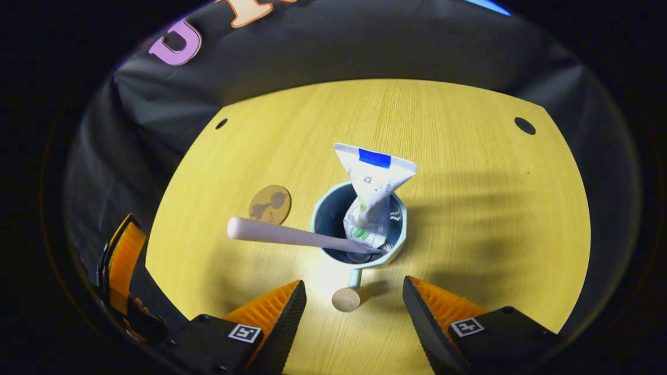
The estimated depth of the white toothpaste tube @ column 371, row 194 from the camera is 11.0 cm.
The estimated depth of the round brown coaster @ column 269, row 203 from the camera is 29.7 cm.
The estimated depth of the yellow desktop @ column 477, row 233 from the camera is 17.6 cm.
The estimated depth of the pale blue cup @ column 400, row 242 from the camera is 11.8 cm.
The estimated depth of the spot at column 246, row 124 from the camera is 48.1 cm.
